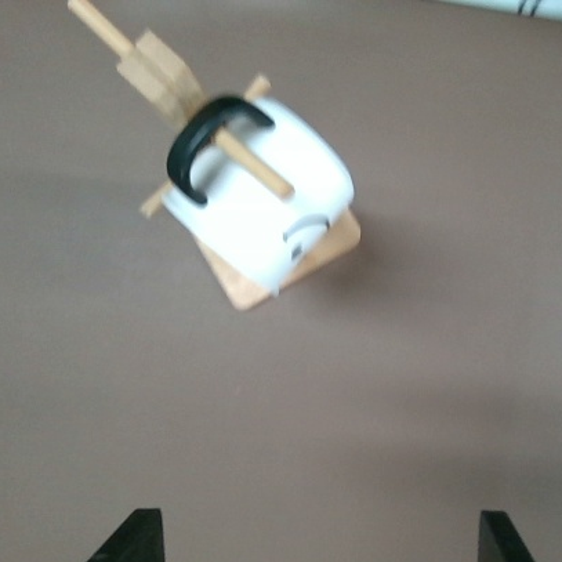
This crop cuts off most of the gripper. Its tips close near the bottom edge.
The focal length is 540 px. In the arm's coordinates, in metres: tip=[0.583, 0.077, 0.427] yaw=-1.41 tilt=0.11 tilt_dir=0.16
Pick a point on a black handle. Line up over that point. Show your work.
Black handle: at (223, 109)
Spot straight below the gripper: (347, 400)
Error right in the picture: about -0.054 m
Error up in the picture: about 0.182 m
Picture right, in the arm's axes = (cos(yaw), sin(yaw)) = (cos(-1.41), sin(-1.41)) = (0.160, -0.987)
Picture up, in the arm's axes = (-sin(yaw), cos(yaw)) = (0.987, 0.160)
Move = error right * picture right + error up * picture up = -0.054 * (0.160, -0.987) + 0.182 * (0.987, 0.160) = (0.171, 0.082) m
Target = tip + move = (0.583, 0.077) + (0.171, 0.082) = (0.754, 0.159) m
Distance to move = sqrt(0.171^2 + 0.082^2) = 0.190 m
Already lined up (within 0.02 m)? 0.190 >= 0.02, so no
